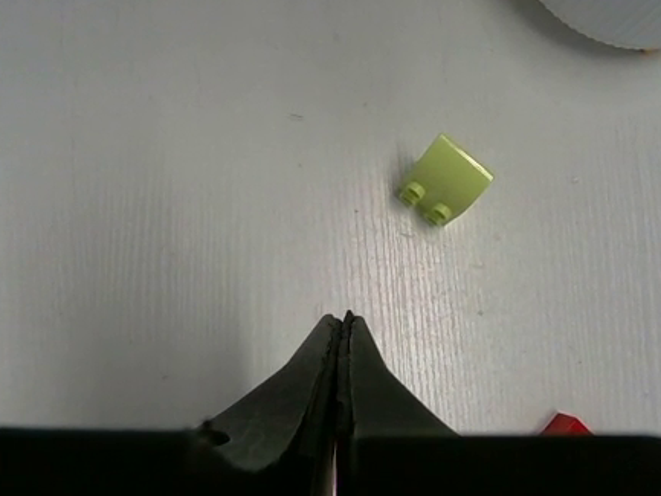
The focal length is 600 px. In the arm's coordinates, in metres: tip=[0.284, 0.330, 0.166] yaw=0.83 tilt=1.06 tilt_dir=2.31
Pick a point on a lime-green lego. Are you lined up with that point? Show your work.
Lime-green lego: at (448, 179)
Where the gripper would land, going straight down: (308, 345)
Offset right in the picture ~ 0.059 m
Offset up in the picture ~ 0.075 m
Picture right, in the arm's axes = (cos(yaw), sin(yaw)) = (cos(0.83), sin(0.83)) = (0.675, 0.738)
Picture up, in the arm's axes = (-sin(yaw), cos(yaw)) = (-0.738, 0.675)
Move = offset right * picture right + offset up * picture up = 0.059 * (0.675, 0.738) + 0.075 * (-0.738, 0.675) = (-0.016, 0.094) m
Target = tip + move = (0.284, 0.330) + (-0.016, 0.094) = (0.268, 0.424) m
Distance to move = sqrt((-0.016)**2 + 0.094**2) = 0.095 m
Lined up (within 0.02 m)? 0.095 >= 0.02, so no
